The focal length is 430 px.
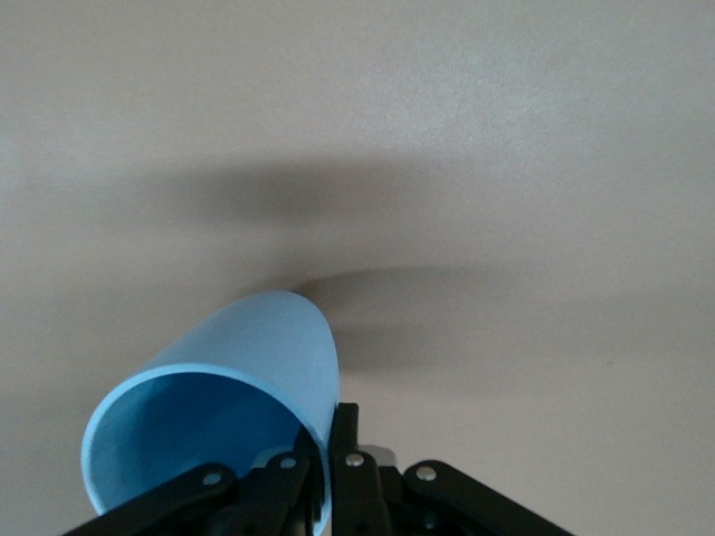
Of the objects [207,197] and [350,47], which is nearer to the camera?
[350,47]

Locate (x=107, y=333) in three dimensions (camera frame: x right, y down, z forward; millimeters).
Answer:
(-155, 39, 263)

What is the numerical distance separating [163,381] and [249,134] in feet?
0.430

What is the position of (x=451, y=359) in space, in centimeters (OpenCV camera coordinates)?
(5.3, 5.2, 25.1)

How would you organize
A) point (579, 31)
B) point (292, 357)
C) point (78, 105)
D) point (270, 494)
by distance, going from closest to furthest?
1. point (270, 494)
2. point (292, 357)
3. point (579, 31)
4. point (78, 105)

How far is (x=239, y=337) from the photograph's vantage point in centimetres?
14.2

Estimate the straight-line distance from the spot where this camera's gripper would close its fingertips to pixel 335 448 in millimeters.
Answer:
37

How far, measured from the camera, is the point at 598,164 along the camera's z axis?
0.714 ft

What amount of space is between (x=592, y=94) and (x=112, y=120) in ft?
0.810

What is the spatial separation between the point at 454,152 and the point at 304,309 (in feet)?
0.361

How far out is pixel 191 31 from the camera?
214mm

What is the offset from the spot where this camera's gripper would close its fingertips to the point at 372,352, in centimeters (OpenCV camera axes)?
(1.8, -1.1, 9.0)

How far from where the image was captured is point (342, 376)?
0.259 m

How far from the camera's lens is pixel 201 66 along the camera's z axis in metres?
0.218

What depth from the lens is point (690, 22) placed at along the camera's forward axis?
199 millimetres

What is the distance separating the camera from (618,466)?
262 millimetres

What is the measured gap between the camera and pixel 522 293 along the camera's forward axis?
0.238 m

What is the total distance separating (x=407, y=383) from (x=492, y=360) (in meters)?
0.051

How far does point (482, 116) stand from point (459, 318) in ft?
0.356

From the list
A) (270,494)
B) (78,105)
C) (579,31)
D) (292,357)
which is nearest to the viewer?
(270,494)

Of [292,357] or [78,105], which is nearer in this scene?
[292,357]

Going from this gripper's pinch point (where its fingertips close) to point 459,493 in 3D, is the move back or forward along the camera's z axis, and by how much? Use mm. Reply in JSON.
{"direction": "back", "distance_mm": 62}

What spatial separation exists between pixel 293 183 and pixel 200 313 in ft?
0.313

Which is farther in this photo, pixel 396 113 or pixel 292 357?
pixel 396 113

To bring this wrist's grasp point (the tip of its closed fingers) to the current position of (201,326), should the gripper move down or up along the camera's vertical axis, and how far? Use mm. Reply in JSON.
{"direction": "up", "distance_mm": 39}

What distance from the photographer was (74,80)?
0.225 m

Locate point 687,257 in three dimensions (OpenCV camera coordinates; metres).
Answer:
(0.173, -0.007, 0.227)
